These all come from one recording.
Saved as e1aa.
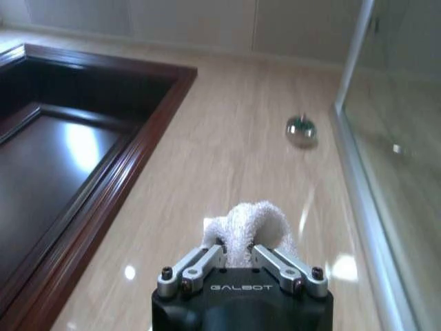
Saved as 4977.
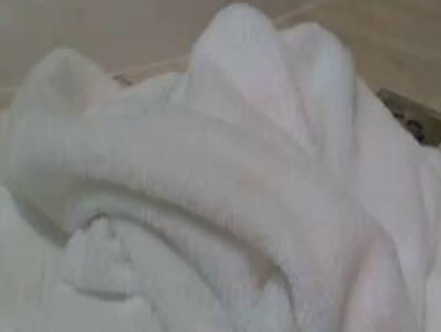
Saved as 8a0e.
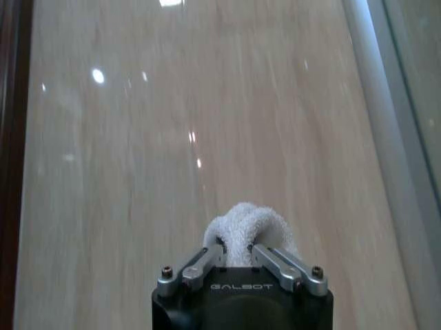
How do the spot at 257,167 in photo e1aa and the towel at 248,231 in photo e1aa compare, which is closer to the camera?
the towel at 248,231 in photo e1aa
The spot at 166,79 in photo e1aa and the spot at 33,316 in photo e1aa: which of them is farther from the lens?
the spot at 166,79 in photo e1aa
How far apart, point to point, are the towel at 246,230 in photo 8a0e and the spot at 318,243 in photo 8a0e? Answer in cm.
14.5 centimetres
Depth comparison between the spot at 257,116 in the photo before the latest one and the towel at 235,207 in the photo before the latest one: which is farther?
the spot at 257,116 in the photo before the latest one
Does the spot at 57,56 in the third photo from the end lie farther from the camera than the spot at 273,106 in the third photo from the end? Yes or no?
yes
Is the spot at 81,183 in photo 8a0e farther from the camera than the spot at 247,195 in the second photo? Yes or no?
yes
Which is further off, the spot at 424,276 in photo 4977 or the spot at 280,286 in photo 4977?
the spot at 424,276 in photo 4977
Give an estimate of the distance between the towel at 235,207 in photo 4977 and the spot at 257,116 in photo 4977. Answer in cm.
9.9 centimetres
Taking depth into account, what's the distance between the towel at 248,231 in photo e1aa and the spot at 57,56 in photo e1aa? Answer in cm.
114.3 centimetres
